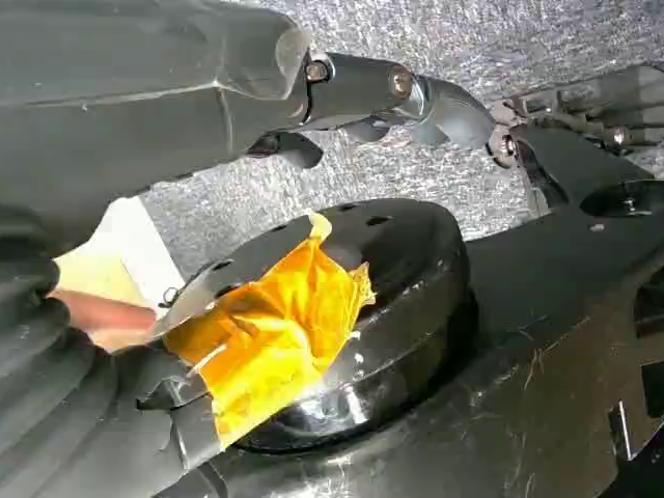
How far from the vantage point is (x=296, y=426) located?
132mm

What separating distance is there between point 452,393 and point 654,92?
1.904 ft

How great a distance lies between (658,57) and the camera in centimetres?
51.0

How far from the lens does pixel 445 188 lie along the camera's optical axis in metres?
0.810

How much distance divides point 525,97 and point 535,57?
5.4 centimetres

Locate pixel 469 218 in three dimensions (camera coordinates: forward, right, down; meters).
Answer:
(0.805, 0.256, -0.057)

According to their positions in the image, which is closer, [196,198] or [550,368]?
[550,368]

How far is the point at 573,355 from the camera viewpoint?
0.155 meters

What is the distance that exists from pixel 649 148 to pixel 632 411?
525 mm

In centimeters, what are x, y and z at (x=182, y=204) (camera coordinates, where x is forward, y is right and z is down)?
(147.8, -47.6, -14.1)

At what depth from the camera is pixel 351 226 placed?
16.8 cm

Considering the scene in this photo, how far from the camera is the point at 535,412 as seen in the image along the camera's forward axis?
0.151 meters

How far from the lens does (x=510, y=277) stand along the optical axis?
18.6cm

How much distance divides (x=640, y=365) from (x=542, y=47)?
1.824ft

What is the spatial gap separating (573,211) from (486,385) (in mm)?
140

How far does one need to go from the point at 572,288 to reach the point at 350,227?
9.1 centimetres

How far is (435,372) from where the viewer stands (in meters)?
0.140

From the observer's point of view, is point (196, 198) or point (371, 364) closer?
point (371, 364)

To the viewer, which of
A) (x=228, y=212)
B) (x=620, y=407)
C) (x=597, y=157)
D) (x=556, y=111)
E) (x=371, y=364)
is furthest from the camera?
(x=228, y=212)

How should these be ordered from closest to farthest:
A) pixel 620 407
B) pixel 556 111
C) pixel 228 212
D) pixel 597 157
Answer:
1. pixel 620 407
2. pixel 597 157
3. pixel 556 111
4. pixel 228 212

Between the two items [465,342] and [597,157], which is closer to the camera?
[465,342]

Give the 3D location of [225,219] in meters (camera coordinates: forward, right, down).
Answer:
(1.349, -0.310, -0.087)

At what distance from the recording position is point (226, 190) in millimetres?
1276
